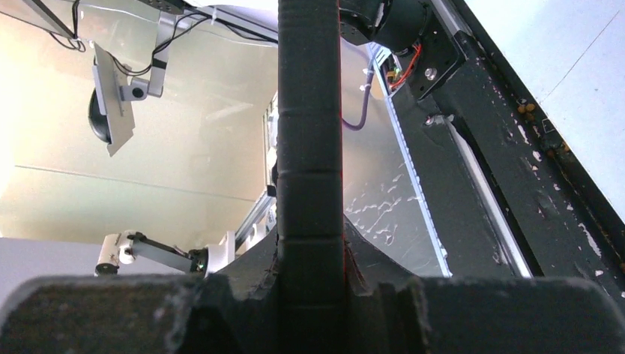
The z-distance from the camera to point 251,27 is 27.3 inches.
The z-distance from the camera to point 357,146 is 19.5 inches.
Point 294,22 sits 3.3 inches from the camera.
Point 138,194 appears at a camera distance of 58.4 inches.
